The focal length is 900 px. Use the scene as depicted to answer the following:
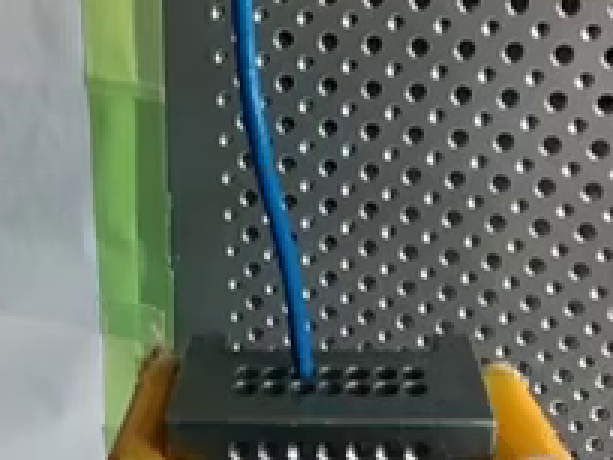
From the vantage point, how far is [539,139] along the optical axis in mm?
398

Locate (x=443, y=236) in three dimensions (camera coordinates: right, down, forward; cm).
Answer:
(6.5, 0.3, 43.1)

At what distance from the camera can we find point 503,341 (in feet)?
1.47

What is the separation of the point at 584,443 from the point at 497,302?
0.09 m

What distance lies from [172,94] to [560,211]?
189 millimetres

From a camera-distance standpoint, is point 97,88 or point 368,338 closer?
point 97,88

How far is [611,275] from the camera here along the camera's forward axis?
1.371 feet

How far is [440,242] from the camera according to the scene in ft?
1.42

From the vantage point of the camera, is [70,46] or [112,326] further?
[112,326]

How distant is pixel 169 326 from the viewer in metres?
0.50

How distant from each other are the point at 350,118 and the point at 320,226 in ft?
0.19

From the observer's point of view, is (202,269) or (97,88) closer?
(97,88)

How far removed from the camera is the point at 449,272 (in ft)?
1.44

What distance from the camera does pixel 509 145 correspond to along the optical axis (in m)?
0.41

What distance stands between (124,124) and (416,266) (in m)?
0.16

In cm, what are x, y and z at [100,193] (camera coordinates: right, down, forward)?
(-10.6, -1.8, 46.9)

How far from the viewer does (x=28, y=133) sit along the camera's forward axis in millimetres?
470
